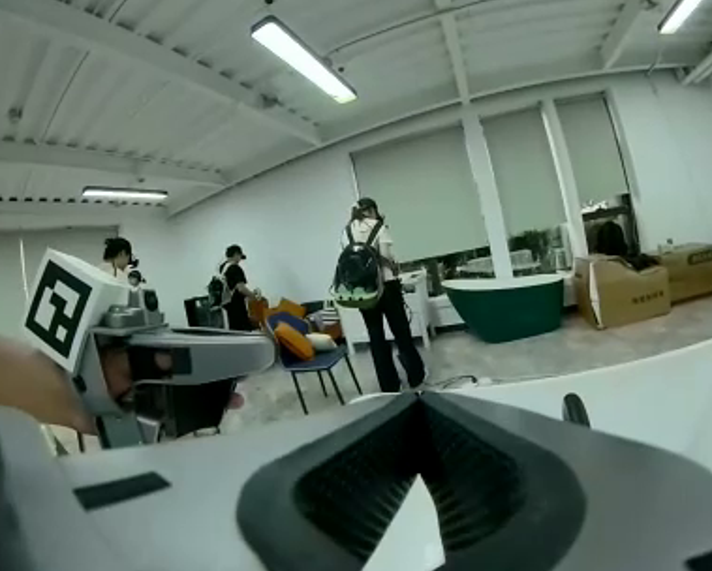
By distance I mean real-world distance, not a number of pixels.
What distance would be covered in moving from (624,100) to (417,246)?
309.7 centimetres

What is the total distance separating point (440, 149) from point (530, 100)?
1.235 metres

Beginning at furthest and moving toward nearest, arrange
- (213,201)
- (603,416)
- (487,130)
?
(213,201), (487,130), (603,416)

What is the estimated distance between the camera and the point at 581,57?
181.2 centimetres

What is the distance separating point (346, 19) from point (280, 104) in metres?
1.245

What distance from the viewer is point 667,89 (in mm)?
1517

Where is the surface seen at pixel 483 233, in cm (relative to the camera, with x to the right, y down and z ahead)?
(148.5, -59.3, 305.2)

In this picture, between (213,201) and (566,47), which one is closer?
(566,47)

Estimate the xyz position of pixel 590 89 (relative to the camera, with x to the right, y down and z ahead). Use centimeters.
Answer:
(255.8, -220.9, 202.2)

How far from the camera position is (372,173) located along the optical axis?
11.196 feet

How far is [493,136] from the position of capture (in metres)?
2.766

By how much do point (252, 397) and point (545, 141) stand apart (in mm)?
4177

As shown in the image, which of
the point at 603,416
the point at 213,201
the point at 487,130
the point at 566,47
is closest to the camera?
the point at 603,416

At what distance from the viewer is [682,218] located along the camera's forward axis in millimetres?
1775

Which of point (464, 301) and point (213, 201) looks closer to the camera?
point (464, 301)

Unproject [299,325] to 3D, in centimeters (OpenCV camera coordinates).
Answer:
(-44.7, 32.0, 231.1)

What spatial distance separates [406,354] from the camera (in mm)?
2070

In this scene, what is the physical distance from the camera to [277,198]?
3.909 metres

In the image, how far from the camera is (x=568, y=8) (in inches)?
48.22

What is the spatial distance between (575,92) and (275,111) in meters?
3.327

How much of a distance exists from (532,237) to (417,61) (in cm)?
230.5

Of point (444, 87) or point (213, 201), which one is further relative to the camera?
point (213, 201)

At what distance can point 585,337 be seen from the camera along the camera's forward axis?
197.9cm
